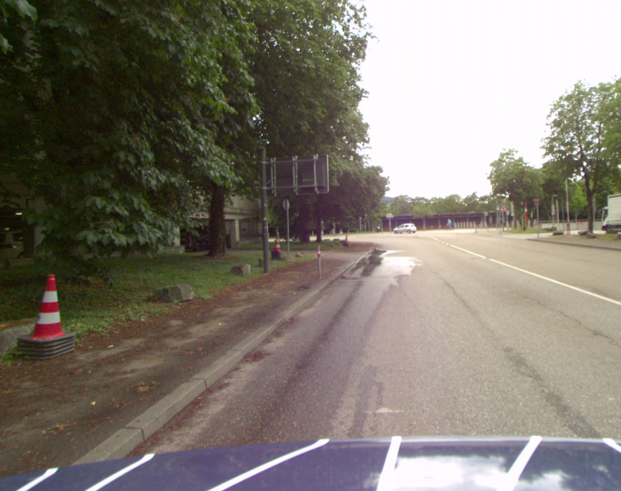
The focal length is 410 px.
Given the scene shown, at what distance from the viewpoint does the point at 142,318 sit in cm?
822

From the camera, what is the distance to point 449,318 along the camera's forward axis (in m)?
7.41

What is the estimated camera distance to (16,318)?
7923mm

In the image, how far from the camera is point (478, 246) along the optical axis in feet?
87.0

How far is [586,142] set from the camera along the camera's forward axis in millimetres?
23557

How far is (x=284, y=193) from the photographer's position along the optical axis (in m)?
14.7

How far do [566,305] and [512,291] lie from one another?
77.1 inches

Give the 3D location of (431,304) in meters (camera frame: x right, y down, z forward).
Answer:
(2.71, 1.30, 8.79)

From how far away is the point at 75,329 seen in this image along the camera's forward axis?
754 cm

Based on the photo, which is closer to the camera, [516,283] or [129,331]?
[129,331]

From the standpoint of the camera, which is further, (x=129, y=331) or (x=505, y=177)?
(x=505, y=177)

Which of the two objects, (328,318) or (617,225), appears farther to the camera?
(617,225)

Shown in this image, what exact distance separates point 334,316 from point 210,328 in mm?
2318

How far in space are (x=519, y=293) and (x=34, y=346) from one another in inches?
350

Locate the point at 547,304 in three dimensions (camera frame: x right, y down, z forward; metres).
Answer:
(4.92, 1.25, 7.77)

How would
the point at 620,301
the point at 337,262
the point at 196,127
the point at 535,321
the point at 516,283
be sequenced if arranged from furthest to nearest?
the point at 337,262 → the point at 516,283 → the point at 196,127 → the point at 620,301 → the point at 535,321

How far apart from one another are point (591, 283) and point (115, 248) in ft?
35.2

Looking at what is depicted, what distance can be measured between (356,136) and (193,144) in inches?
464

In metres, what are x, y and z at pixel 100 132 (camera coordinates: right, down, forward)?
(-3.20, -1.82, 7.38)

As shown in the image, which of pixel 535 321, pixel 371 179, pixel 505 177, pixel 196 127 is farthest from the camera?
pixel 505 177

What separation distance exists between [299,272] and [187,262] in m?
4.59

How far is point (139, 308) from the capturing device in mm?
9122

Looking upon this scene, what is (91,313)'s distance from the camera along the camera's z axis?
8604mm
